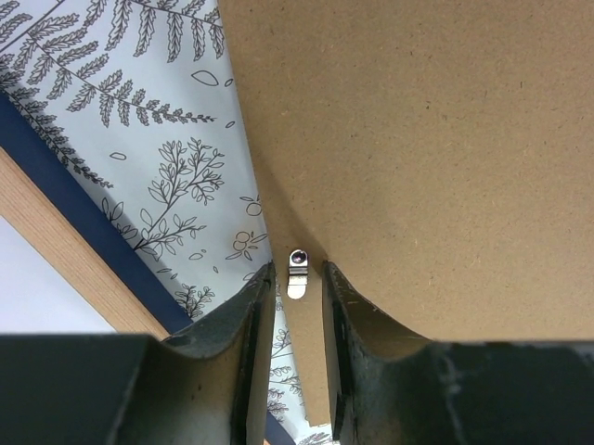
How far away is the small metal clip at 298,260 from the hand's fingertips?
approx. 0.5 centimetres
